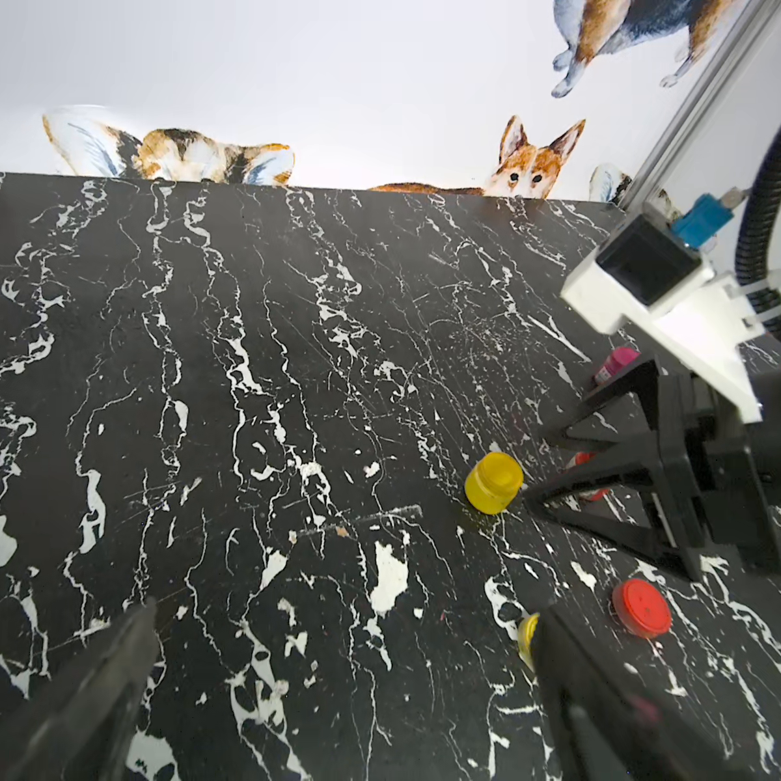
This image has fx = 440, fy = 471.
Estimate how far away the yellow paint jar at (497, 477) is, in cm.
30.5
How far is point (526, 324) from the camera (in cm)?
48.5
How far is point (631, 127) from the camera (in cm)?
71.4
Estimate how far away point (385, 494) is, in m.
0.315
